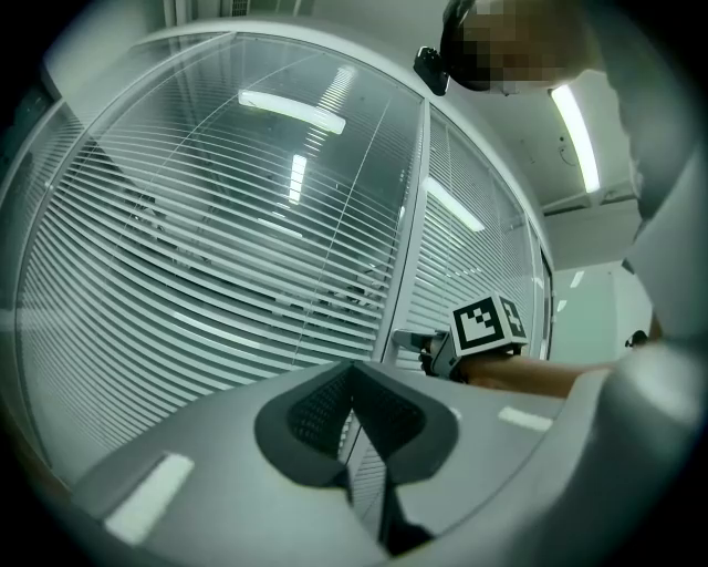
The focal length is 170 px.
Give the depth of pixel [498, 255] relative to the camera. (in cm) It's 61.7 cm away.
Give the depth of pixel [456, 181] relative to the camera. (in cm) It's 56.1 cm away.
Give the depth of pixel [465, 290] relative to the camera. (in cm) It's 47.9 cm away.
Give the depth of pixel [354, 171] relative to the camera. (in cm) It's 36.7 cm away.
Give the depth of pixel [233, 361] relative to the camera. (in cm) It's 22.8 cm away.
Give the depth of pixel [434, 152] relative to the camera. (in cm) It's 53.3 cm away.
